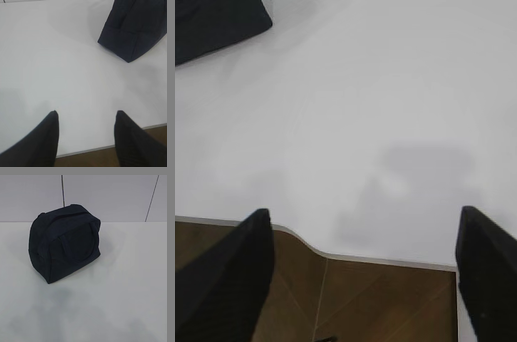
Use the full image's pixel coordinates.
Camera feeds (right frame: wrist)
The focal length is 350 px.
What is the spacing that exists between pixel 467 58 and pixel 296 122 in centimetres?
25.4

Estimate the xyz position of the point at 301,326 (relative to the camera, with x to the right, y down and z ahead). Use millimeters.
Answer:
(-131, 470, 1093)

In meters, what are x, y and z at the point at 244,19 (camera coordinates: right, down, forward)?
(-0.142, -0.212, 0.495)

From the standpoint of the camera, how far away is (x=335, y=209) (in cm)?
37.6

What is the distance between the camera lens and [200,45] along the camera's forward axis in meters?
0.500

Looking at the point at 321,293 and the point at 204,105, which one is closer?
the point at 204,105

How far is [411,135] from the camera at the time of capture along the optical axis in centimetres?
41.8

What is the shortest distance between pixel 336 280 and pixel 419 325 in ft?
0.945

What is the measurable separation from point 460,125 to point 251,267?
37.0 cm

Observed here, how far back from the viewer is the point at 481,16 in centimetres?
52.7

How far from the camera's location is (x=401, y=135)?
419 mm

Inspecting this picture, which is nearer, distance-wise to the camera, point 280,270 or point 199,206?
point 199,206

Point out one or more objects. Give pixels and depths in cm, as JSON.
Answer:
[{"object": "lunch bag", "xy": [193, 24], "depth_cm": 46.9}, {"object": "curved notch", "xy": [304, 241], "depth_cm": 36.3}]

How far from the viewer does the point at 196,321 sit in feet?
0.231

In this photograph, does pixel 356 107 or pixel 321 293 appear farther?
pixel 321 293

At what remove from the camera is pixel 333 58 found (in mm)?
500

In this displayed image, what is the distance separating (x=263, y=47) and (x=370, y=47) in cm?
15.8

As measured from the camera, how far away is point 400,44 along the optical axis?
506 mm
